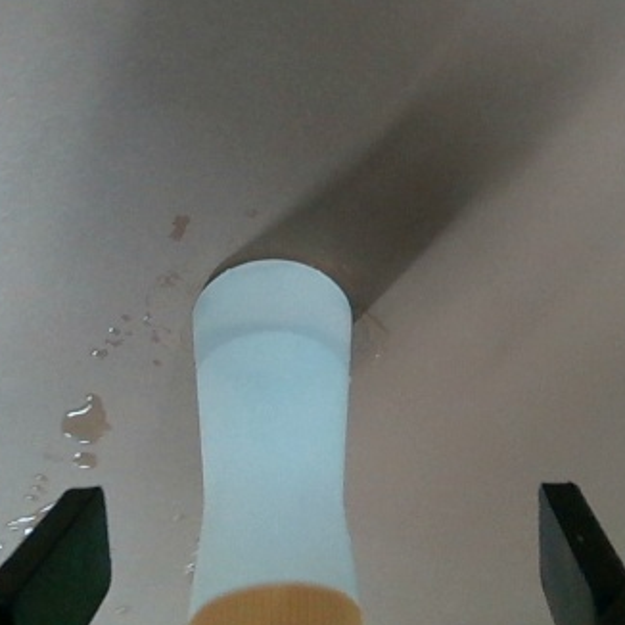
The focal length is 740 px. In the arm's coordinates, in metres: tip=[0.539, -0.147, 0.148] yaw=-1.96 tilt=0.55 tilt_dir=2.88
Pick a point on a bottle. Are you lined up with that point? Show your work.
Bottle: at (271, 416)
Spot straight below the gripper: (311, 134)
Gap right in the picture: about -0.020 m
Gap up in the picture: about -0.065 m
Picture right, in the arm's axes = (cos(yaw), sin(yaw)) = (cos(-1.96), sin(-1.96)) = (-0.379, -0.925)
Picture up, in the arm's axes = (-sin(yaw), cos(yaw)) = (0.925, -0.379)
Move = gap right * picture right + gap up * picture up = -0.020 * (-0.379, -0.925) + (-0.065) * (0.925, -0.379) = (-0.053, 0.043) m
New position = tip + move = (0.539, -0.147) + (-0.053, 0.043) = (0.486, -0.104) m
Distance to move = sqrt((-0.053)^2 + 0.043^2) = 0.068 m
Lined up (within 0.02 m)? 0.068 >= 0.02, so no
